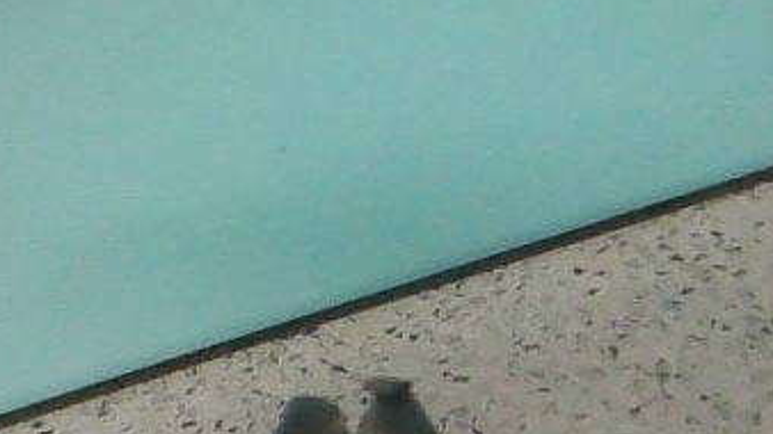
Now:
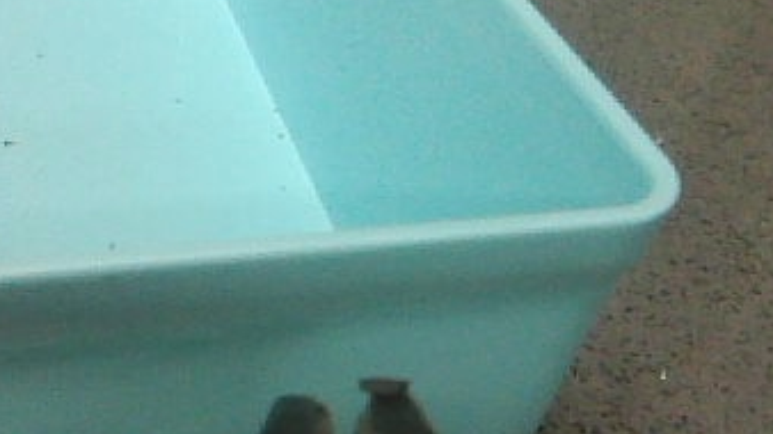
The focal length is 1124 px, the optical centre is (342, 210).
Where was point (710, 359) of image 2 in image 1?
out of view
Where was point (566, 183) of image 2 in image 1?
out of view
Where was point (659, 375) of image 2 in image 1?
out of view
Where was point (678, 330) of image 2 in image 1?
out of view
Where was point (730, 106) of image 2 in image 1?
out of view
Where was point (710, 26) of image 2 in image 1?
out of view
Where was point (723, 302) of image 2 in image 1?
out of view
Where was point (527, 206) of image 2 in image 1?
out of view
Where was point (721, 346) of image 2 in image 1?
out of view
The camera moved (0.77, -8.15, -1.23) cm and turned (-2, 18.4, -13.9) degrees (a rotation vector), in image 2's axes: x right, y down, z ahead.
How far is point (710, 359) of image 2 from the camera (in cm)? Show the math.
Match in image 1: out of view, so can't triangulate
Estimated depth ≈ 30.8 cm
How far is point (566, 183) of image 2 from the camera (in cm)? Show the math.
Match in image 1: out of view, so can't triangulate
Estimated depth ≈ 20.5 cm
